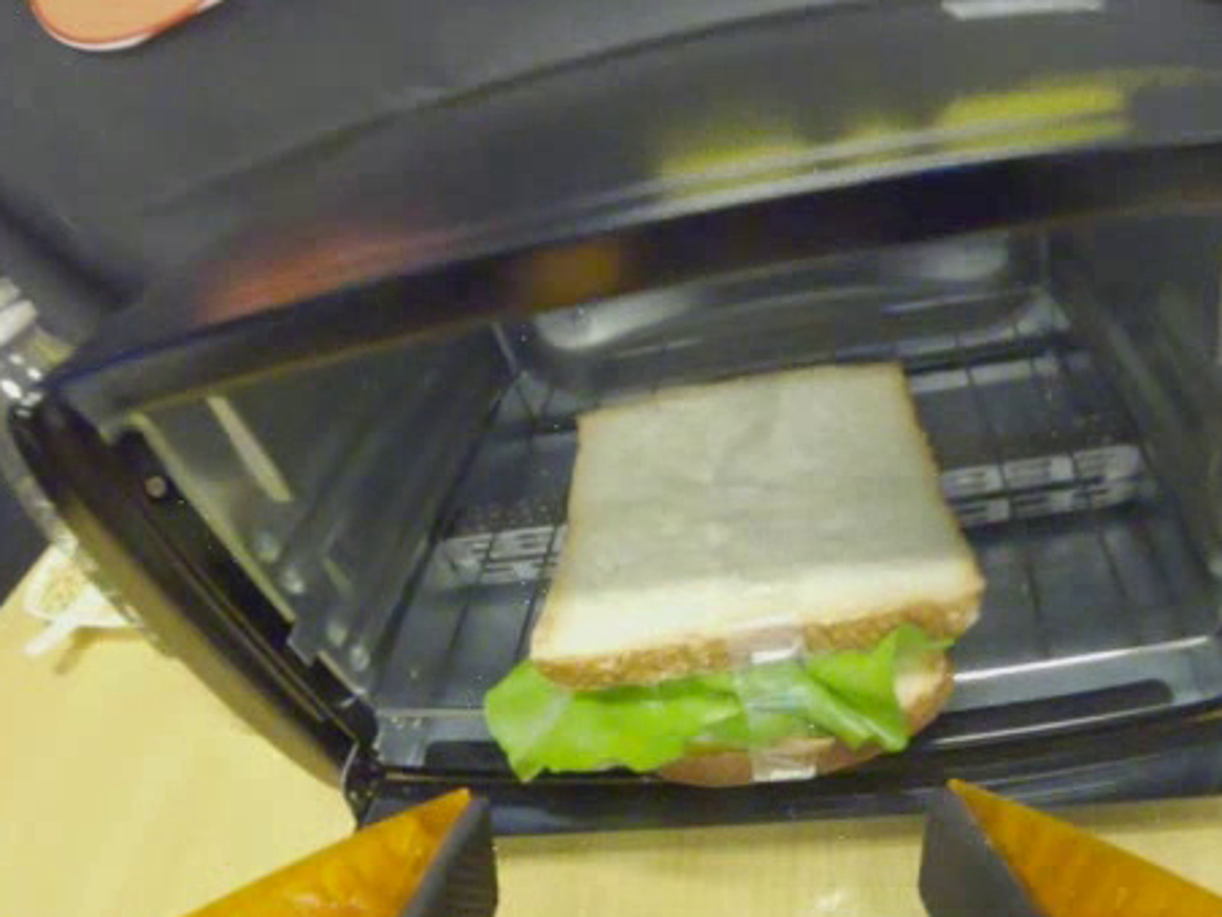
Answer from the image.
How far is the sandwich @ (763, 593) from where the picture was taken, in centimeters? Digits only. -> 21.3
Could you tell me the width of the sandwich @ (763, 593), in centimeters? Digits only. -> 11.1
